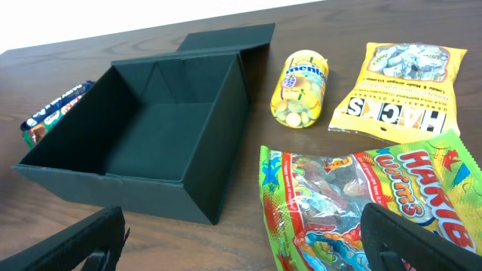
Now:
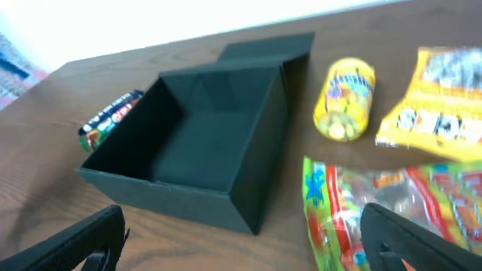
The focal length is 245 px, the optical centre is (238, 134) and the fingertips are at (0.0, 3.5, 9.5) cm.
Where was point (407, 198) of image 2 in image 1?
[354, 179]
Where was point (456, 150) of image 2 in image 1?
[396, 134]
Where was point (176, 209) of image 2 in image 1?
[130, 203]
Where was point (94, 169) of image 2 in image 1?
[36, 165]
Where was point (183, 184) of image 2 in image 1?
[135, 176]
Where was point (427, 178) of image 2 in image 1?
[371, 160]
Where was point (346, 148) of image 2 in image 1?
[301, 135]
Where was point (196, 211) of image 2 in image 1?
[151, 204]
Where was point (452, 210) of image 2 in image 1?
[391, 187]
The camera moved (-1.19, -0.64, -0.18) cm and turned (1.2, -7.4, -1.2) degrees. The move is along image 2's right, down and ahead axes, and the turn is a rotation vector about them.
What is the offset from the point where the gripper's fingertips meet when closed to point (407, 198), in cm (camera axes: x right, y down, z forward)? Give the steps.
Same point in image 1: (354, 179)
Lens distortion: small, but the parallax is too slight for a reliable depth
Depth: about 20.1 cm
Right of the camera = (x - centre x) * depth / focal length = (407 - 238) * 20.1 / 245 = 13.9 cm
Down from the camera = (y - centre y) * depth / focal length = (198 - 134) * 20.1 / 245 = 5.3 cm
Offset = (right, down, depth) - fingertips = (13.9, 5.3, 20.1) - (0.0, 3.5, 9.5) = (13.9, 1.8, 10.6) cm
Is that point where the fingertips would close? no
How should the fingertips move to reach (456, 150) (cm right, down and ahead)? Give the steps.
Same point in image 1: (396, 134)
Lens distortion: small, but the parallax is too slight for a reliable depth
Depth: about 22.1 cm
Right of the camera: about 19.9 cm
Down from the camera: about 1.4 cm
Offset = (right, down, depth) - fingertips = (19.9, 1.4, 22.1) - (0.0, 3.5, 9.5) = (19.9, -2.1, 12.6) cm
Is that point where the fingertips would close? no
